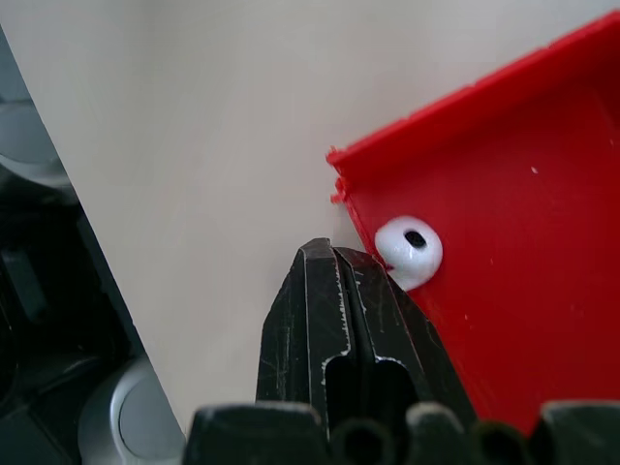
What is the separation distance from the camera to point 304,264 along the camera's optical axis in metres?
0.073

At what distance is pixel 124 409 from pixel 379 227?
0.237m

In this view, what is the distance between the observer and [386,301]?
6.7 cm

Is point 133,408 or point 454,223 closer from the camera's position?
point 454,223

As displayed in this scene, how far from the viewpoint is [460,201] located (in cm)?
10.6

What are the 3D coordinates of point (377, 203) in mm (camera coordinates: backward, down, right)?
(-105, -8, 20)

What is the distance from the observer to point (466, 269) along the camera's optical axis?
10.4cm

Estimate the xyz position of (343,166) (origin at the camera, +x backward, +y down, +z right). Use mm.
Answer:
(-84, -15, 8)

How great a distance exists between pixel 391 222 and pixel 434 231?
1.4cm

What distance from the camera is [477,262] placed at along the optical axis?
0.104 m

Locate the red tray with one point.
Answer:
[522,251]

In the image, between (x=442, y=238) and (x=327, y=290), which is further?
(x=442, y=238)

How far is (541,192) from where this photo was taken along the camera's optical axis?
0.339 ft

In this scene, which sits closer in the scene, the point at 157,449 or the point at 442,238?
the point at 442,238

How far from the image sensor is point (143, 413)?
10.17 inches

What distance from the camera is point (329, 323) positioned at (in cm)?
6.2

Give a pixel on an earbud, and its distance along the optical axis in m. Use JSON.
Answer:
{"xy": [408, 249], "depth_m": 0.096}
